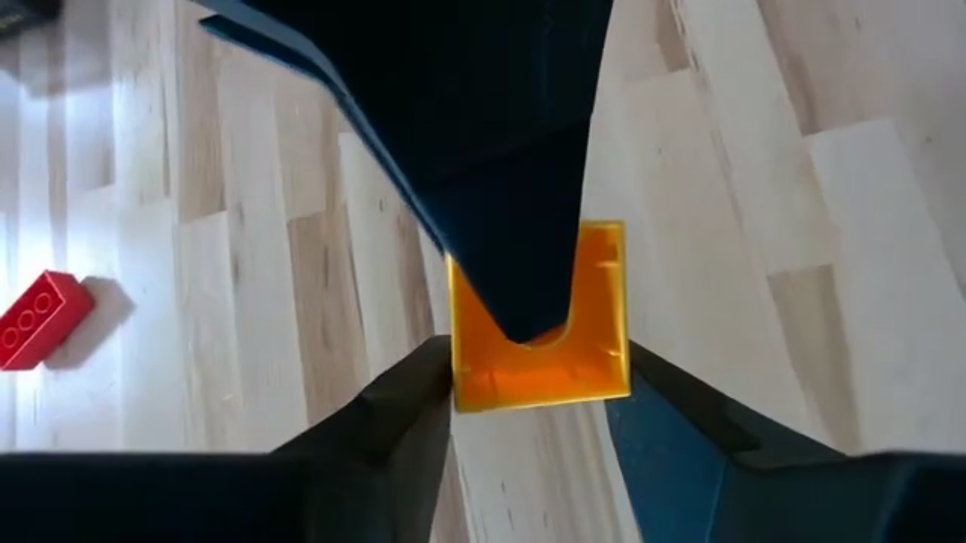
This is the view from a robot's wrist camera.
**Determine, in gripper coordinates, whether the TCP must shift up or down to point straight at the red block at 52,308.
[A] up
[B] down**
[B]

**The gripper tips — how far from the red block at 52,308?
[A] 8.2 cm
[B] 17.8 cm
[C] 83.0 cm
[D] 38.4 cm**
[D]

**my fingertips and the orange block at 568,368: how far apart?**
2.2 cm

